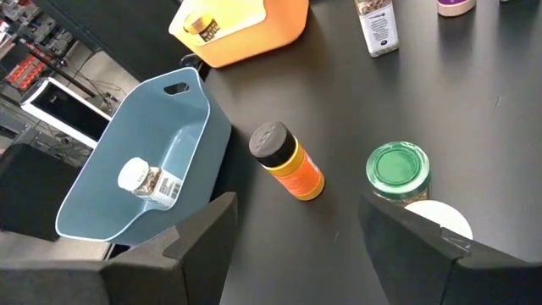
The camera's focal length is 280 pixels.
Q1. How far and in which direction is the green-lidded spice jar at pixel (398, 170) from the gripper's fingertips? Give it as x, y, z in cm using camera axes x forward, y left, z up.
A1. [9.2, -8.2, 0.8]

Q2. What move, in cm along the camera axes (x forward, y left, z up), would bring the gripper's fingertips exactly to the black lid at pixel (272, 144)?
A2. [16.4, 1.1, 3.0]

